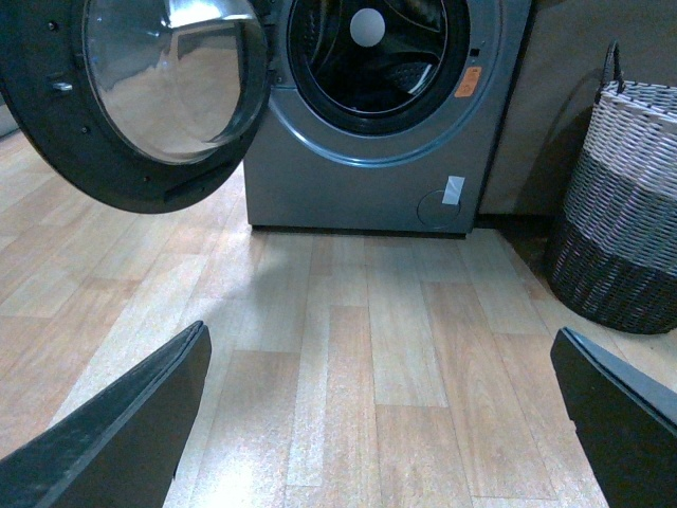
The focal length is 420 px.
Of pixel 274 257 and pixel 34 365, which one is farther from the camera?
pixel 274 257

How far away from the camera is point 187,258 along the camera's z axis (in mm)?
1045

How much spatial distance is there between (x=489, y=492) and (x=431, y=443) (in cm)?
10.4

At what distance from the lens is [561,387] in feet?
0.324

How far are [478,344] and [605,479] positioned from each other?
2.704 ft

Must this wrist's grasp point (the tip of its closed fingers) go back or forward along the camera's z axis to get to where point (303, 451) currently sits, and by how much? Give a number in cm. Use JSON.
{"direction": "forward", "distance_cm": 55.1}

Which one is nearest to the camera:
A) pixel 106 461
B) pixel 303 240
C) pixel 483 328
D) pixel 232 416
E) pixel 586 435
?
pixel 106 461

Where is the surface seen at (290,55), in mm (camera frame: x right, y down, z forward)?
(-100, -430, 884)

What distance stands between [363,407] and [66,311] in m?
0.642

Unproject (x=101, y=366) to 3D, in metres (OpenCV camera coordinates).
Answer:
(-0.430, 0.193, 0.760)

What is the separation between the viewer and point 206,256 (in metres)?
1.054

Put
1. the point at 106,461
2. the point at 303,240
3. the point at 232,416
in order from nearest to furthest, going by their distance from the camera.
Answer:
1. the point at 106,461
2. the point at 232,416
3. the point at 303,240

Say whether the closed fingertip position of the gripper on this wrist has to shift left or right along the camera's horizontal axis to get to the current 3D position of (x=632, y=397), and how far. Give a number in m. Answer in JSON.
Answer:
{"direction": "right", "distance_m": 0.044}

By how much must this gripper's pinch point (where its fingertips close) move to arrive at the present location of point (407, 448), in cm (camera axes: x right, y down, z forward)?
(9.9, 27.6, 55.7)

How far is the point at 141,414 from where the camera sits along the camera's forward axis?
2.86 inches

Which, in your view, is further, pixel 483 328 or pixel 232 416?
pixel 483 328

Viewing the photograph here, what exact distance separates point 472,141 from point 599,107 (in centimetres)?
25.8

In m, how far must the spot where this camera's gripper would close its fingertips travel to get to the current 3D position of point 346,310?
0.830

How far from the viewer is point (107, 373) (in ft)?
2.443

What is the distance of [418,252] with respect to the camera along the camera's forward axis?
3.729 ft

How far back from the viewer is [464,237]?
1222mm

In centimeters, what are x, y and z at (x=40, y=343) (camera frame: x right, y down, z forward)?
(-56.5, 15.8, 79.5)

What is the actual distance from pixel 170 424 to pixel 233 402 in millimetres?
677

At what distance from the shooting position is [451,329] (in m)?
0.895

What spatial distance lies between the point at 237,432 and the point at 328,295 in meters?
0.377

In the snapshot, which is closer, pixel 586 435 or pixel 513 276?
pixel 586 435

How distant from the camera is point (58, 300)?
89.3 centimetres
